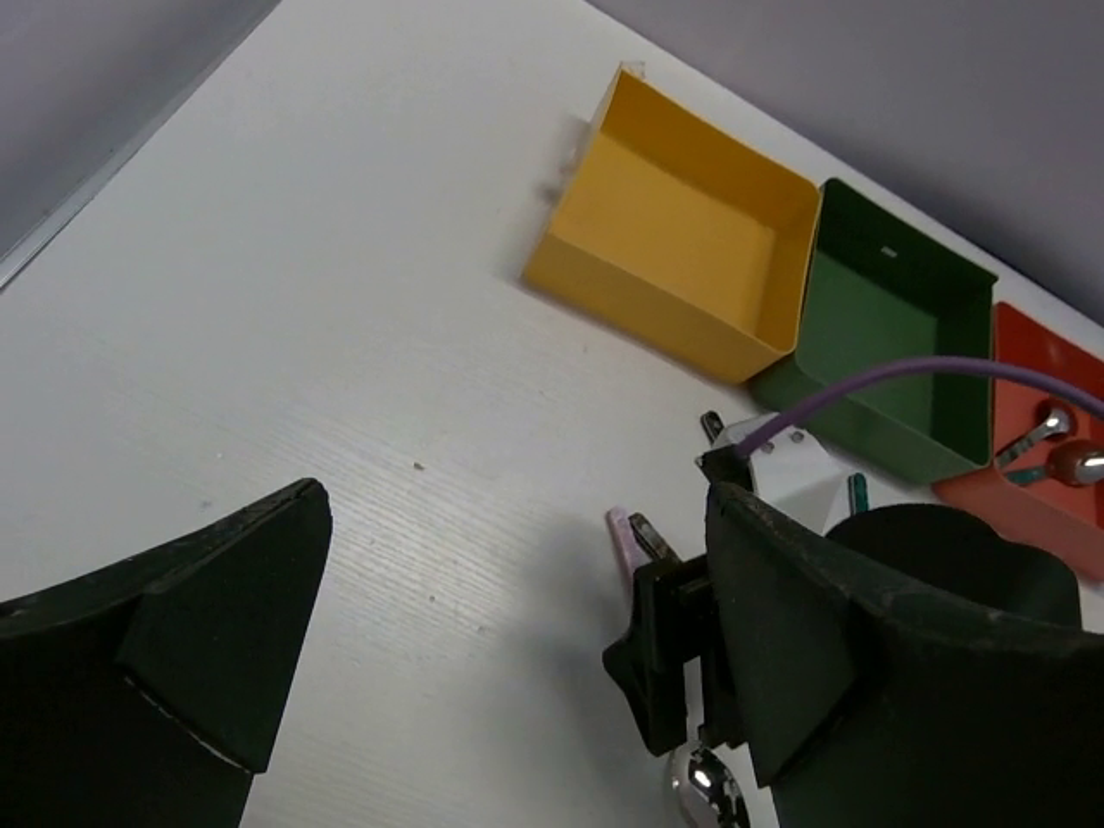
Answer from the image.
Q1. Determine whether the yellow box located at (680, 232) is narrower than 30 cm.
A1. Yep

